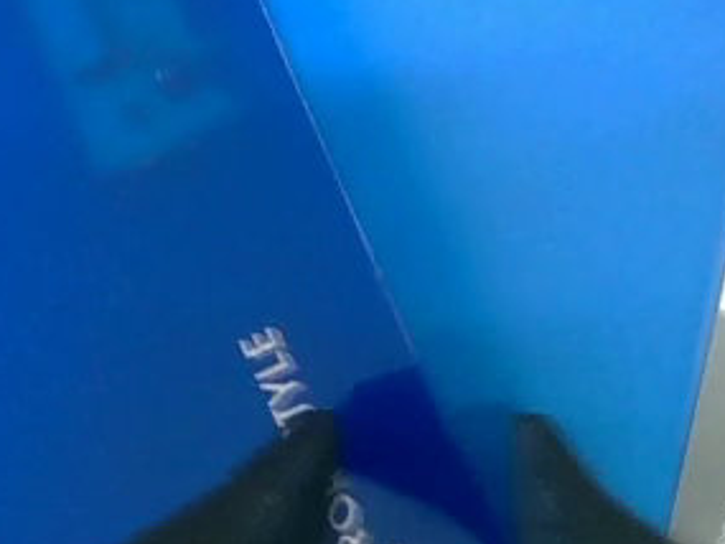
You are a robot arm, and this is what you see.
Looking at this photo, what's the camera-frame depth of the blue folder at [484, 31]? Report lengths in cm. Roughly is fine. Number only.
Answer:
14
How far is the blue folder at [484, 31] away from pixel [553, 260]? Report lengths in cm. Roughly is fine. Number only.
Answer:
3
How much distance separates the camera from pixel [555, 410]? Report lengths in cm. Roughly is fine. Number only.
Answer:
14
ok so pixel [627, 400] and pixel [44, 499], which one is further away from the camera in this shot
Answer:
pixel [44, 499]
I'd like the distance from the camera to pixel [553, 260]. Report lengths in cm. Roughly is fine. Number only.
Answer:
14
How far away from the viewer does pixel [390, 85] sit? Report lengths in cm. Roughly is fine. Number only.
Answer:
14
